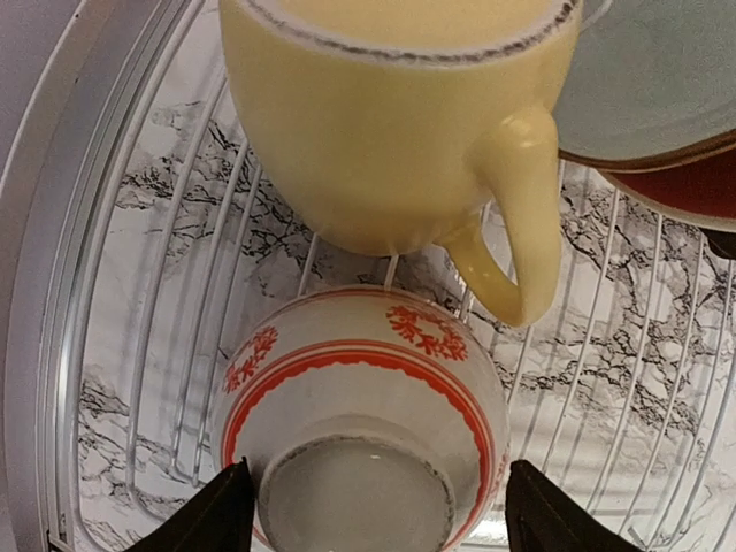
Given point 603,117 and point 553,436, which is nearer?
point 603,117

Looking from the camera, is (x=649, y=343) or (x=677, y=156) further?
(x=649, y=343)

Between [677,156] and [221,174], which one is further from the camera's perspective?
[221,174]

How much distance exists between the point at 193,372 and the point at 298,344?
0.096 meters

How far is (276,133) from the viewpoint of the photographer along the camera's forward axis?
6.4cm

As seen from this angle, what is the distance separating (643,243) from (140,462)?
0.960ft

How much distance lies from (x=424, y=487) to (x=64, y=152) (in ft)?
0.809

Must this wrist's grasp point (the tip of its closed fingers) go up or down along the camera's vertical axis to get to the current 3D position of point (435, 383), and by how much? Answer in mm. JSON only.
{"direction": "up", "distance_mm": 27}

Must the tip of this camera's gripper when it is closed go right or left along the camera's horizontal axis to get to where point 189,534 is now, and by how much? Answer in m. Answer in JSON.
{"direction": "left", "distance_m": 0.037}

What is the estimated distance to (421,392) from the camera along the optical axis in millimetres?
95

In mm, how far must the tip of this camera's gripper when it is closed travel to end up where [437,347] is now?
41

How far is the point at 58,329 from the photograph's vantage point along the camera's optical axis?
167 mm

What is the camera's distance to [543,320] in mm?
170

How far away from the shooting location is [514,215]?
65 mm

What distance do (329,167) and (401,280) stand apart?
10.8cm

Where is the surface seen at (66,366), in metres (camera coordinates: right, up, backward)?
(-0.174, -0.047, -0.167)

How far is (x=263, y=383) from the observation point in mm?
99

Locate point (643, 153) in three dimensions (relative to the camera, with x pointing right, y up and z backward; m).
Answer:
(0.066, 0.032, -0.076)

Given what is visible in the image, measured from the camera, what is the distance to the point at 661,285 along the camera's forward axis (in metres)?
0.171

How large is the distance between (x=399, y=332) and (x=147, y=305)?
135 millimetres

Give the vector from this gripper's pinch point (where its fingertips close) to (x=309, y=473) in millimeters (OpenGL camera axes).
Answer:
(-15, 11, 15)

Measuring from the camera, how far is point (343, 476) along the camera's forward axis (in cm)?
7.8

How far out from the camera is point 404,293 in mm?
132

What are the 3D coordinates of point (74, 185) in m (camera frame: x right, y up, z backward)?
(-0.171, 0.056, -0.170)

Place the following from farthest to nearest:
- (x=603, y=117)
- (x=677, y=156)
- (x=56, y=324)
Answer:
(x=56, y=324)
(x=603, y=117)
(x=677, y=156)

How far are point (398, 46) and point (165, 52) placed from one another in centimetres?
21.0

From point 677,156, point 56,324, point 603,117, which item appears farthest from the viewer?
point 56,324
